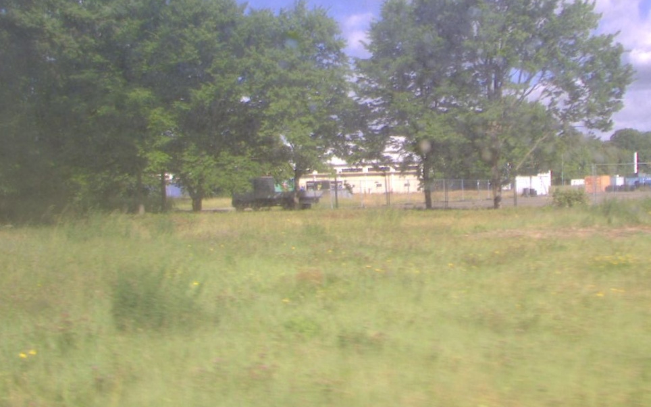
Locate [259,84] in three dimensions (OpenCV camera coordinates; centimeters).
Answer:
(-292, -519, 3016)

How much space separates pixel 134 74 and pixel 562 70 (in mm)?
19626

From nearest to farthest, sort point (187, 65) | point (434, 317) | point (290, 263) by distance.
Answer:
point (434, 317), point (290, 263), point (187, 65)

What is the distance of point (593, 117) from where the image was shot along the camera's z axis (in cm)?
2484

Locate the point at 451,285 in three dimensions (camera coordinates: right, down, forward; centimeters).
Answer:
(172, 108, 890)

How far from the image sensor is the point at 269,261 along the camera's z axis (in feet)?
38.1

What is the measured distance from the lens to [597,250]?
1185cm

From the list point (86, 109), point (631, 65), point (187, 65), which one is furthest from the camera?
point (187, 65)

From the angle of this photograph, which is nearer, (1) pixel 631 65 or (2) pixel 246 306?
(2) pixel 246 306

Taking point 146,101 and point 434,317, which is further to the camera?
point 146,101

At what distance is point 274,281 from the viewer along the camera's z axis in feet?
29.4

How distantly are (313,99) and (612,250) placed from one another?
2223 cm

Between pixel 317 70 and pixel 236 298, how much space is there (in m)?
23.3

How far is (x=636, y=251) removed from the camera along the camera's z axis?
40.6 feet

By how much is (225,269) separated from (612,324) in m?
5.80

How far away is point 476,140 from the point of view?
24.3m

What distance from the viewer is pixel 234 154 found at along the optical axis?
3596cm

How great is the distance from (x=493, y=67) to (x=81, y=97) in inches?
693

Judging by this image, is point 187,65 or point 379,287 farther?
point 187,65

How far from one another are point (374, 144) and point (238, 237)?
46.1ft

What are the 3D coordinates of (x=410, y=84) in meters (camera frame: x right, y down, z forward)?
(3.50, -4.66, 26.81)

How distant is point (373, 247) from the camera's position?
13194 mm

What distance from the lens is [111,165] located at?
107 ft
